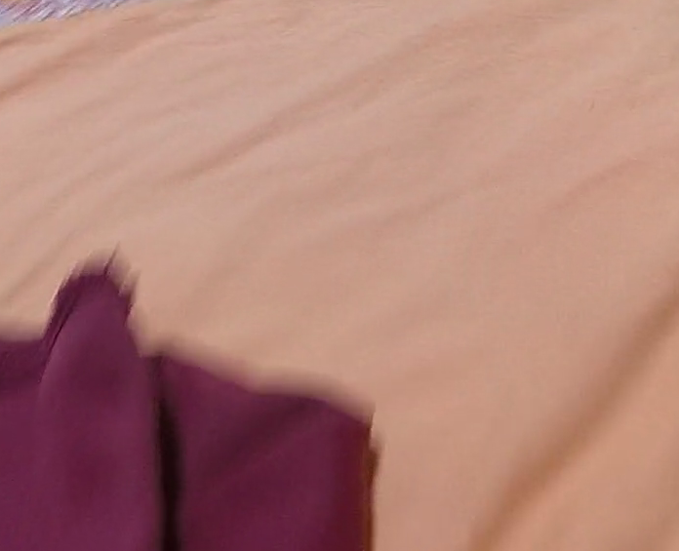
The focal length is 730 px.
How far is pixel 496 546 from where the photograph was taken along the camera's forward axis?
0.681ft

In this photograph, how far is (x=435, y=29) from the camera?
0.444 m

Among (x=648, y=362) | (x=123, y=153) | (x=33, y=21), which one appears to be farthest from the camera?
(x=33, y=21)

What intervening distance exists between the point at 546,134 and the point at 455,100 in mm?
57

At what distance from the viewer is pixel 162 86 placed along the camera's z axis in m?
0.442

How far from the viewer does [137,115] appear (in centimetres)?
42.1

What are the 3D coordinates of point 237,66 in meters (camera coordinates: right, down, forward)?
(-0.060, -0.135, 0.450)

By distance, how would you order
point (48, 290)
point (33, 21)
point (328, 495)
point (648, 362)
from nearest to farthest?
point (328, 495) → point (648, 362) → point (48, 290) → point (33, 21)

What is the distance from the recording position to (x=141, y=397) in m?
0.211

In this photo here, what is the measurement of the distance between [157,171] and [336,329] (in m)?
0.152

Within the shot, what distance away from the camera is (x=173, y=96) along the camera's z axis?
43.3 cm

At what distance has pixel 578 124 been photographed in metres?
0.353

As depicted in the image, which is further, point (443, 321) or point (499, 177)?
point (499, 177)

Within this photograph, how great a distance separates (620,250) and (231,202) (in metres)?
0.180

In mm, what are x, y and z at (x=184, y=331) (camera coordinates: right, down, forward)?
(-63, 22, 292)

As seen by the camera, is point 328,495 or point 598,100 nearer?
point 328,495

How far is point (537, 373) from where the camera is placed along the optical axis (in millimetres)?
253

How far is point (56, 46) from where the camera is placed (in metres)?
0.501

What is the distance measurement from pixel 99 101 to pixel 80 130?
3.2 cm

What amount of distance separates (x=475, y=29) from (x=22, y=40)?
1.105 feet

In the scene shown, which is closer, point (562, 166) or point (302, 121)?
point (562, 166)

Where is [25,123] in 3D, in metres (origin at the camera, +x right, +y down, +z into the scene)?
(-0.193, -0.106, 0.430)

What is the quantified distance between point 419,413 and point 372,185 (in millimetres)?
132
